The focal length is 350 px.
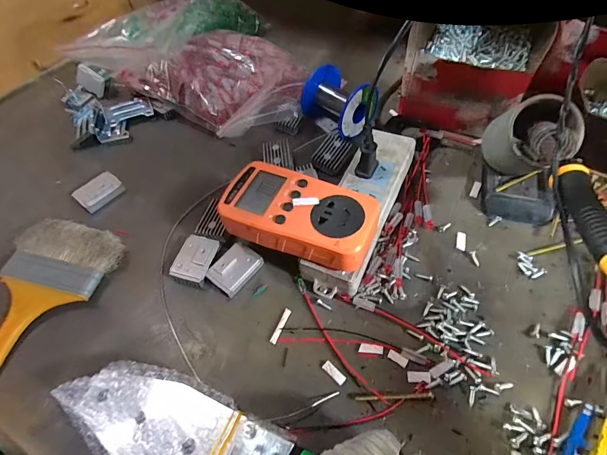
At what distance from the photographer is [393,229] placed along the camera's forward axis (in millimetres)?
334

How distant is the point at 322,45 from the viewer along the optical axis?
1.827 feet

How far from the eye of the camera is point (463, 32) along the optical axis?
1.594 feet

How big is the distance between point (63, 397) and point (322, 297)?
201 mm

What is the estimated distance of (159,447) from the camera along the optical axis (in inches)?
8.70

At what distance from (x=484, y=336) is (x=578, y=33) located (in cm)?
36.3

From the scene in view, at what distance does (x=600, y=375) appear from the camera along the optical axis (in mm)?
260

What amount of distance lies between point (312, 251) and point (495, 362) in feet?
0.539

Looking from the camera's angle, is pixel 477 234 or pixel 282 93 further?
pixel 282 93

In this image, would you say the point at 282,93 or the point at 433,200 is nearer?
the point at 433,200

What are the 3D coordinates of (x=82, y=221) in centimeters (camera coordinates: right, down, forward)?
(-23.4, -0.6, 37.1)

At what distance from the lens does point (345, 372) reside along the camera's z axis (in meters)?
0.272

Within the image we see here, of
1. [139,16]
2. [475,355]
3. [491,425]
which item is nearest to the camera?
[491,425]

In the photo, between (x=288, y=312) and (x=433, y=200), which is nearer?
(x=288, y=312)

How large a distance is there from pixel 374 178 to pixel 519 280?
15.7 centimetres

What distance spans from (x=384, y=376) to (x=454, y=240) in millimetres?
146

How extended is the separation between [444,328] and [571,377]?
0.091m

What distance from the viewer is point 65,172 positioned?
0.424 m

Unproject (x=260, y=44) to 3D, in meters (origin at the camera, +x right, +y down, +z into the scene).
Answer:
(-0.056, -0.239, 0.456)

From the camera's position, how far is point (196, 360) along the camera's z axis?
11.13 inches

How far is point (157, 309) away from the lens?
1.008 feet

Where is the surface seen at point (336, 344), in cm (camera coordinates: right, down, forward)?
(2.7, 9.4, 28.3)

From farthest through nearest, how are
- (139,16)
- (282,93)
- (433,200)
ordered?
(139,16) → (282,93) → (433,200)
